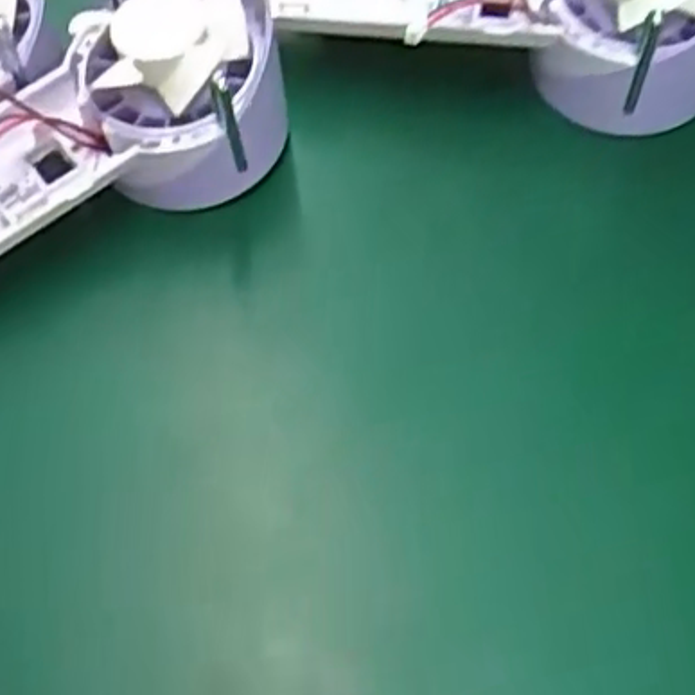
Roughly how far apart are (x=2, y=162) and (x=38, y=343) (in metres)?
0.069

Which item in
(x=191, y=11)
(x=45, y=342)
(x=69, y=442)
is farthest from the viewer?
(x=69, y=442)

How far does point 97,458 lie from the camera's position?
380mm

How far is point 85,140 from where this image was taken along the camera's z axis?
0.954ft

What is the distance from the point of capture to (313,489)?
42.6 cm

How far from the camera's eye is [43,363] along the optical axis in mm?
342

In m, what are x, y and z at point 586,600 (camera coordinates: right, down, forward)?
(0.114, 0.121, 0.485)

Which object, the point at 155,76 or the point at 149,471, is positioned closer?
the point at 155,76

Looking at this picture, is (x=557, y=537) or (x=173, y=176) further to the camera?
(x=557, y=537)

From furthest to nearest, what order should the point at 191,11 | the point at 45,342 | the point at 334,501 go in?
the point at 334,501 → the point at 45,342 → the point at 191,11

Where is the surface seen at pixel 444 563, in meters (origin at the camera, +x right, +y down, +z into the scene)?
(0.045, 0.101, 0.475)

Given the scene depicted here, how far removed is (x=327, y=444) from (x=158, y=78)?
18.3 cm

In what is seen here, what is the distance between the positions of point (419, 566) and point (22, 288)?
0.786 ft

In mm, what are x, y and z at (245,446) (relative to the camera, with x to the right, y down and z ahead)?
(-41, 39, 403)

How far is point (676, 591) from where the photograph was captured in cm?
48.4

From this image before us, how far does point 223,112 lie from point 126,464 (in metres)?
0.165

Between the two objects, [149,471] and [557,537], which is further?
[557,537]

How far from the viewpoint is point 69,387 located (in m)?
0.356

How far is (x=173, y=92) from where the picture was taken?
292mm

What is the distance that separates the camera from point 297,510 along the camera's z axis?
42.8cm

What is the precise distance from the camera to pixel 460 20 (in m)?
0.313

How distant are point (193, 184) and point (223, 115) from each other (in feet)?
0.085

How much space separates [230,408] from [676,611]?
24.7 centimetres
